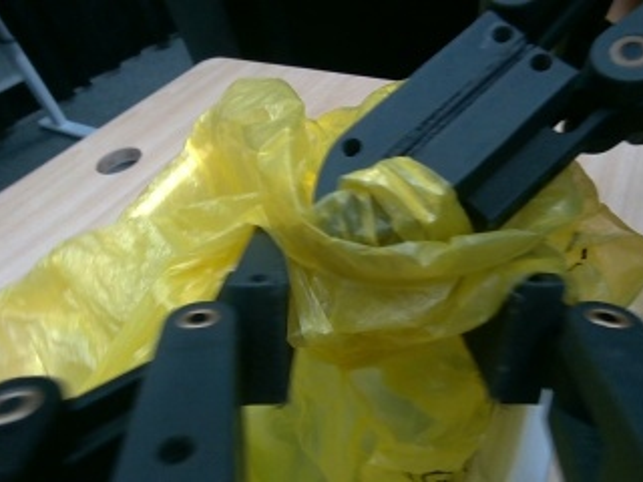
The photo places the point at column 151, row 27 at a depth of 2.48 m.
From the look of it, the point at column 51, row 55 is 2.07 m from the camera.
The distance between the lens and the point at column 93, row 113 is 2.06 m.
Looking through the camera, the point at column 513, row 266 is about 0.08 m away.
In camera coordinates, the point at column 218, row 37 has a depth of 1.44 m.
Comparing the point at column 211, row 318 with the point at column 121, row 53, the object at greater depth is the point at column 121, row 53.
